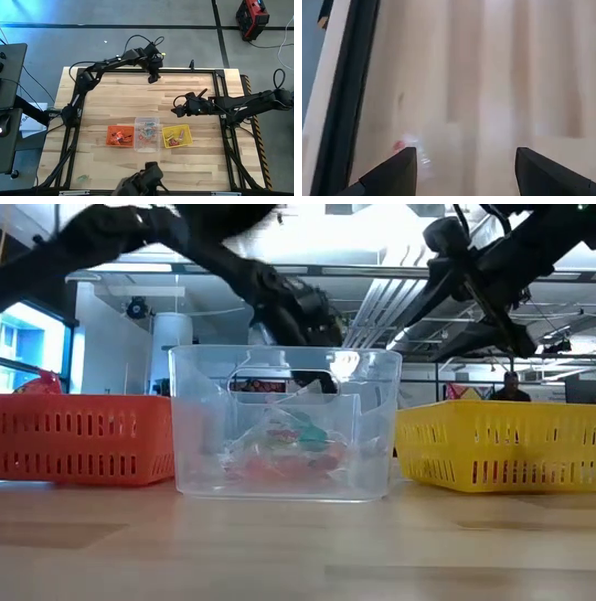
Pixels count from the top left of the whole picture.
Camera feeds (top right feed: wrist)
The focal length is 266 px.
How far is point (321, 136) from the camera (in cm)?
20.0
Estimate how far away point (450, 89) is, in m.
0.226
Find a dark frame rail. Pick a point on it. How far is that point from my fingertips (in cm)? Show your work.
Where the fingertips would meet: at (470, 161), depth ≈ 11.0 cm
Dark frame rail: at (346, 88), depth ≈ 21.3 cm
Ahead = object depth - fingertip depth = 21.3 - 11.0 = 10.3 cm
Right of the fingertips ≈ -9.0 cm
Down from the fingertips ≈ -4.0 cm
Total distance = √(ahead² + right² + down²) = √(10.3² + (-9.0)² + (-4.0)²) = 14.3 cm
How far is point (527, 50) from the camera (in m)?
0.239
